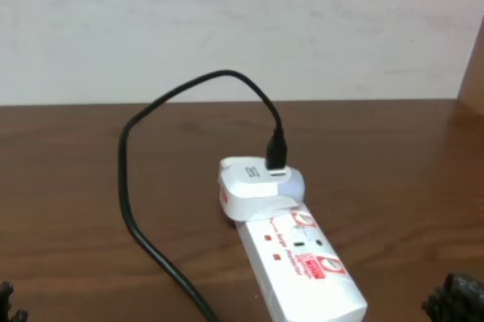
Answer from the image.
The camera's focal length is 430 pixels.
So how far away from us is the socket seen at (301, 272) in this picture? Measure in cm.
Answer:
30.5 cm
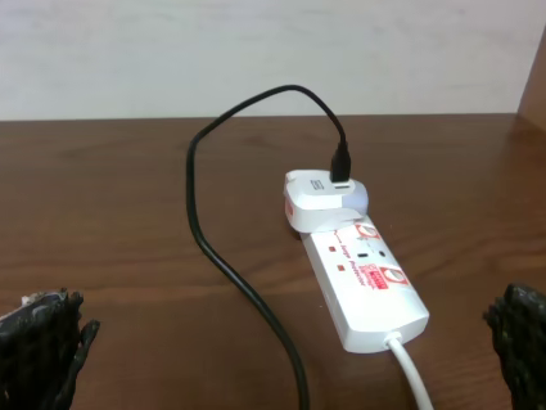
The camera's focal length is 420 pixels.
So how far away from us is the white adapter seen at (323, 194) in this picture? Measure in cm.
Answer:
34.7 cm
